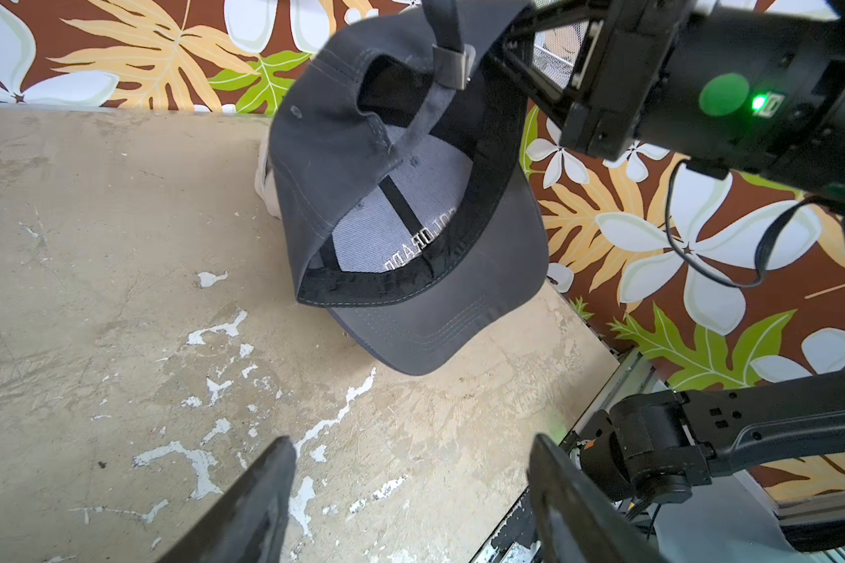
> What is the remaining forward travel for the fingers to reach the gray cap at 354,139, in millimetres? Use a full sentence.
To be level with the gray cap at 354,139, the gripper must still advance 144 millimetres.
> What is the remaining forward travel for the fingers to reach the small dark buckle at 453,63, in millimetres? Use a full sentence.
To be level with the small dark buckle at 453,63, the gripper must still advance 147 millimetres.
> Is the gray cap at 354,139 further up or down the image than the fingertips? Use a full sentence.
In the image, the gray cap at 354,139 appears further up.
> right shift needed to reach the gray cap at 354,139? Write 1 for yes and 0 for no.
0
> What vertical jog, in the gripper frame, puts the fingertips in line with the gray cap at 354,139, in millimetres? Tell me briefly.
It's 64 millimetres up in the gripper's frame.
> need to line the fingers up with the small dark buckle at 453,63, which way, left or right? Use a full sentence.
From the hand's current position, the small dark buckle at 453,63 is to the right.
